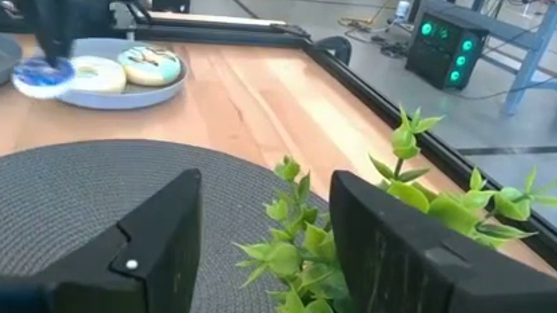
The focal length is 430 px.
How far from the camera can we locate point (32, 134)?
38.4 cm

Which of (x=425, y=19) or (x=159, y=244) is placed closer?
(x=159, y=244)

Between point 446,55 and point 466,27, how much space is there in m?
0.233

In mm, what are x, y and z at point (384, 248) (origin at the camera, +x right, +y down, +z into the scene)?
(18, 16, 82)

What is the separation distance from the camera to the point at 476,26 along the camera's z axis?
3.261 m

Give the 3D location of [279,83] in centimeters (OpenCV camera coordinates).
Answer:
(0.0, -10.4, 61.9)

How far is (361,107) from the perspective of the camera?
1.959 feet

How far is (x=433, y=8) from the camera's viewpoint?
11.360ft

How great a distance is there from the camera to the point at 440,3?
137.78 inches

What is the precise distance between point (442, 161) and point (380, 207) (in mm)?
429

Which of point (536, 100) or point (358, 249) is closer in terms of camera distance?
point (358, 249)

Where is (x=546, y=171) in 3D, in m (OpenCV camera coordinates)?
(1.519, 0.080, 2.680)

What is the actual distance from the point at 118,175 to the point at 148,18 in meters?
0.451

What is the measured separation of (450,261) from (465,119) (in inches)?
130.63

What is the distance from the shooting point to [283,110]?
1.777 feet

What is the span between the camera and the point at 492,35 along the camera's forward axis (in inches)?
127.97

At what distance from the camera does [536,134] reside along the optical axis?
3.133 metres

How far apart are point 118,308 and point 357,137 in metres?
0.482

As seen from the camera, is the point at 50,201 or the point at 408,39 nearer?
the point at 50,201

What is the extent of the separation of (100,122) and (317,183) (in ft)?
0.741

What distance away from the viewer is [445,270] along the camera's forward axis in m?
0.066

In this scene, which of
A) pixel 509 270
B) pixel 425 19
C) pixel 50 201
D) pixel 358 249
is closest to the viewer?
pixel 509 270

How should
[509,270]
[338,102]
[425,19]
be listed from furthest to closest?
[425,19], [338,102], [509,270]
